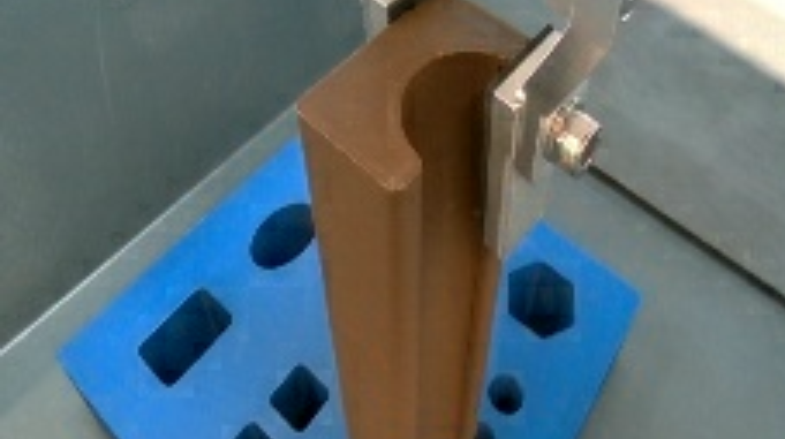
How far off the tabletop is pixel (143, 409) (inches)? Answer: 1.9 inches
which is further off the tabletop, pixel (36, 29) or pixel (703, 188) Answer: pixel (36, 29)
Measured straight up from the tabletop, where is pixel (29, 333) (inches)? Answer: 0.0 inches
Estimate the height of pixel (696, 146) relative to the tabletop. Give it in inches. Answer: 1.6 inches
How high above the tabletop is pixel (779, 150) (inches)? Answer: 2.4 inches
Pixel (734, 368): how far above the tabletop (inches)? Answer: 0.0 inches
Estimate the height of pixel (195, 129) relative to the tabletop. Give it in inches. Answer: 1.1 inches
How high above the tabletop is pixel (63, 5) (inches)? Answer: 4.4 inches
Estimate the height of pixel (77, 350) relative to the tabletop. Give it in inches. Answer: 1.9 inches
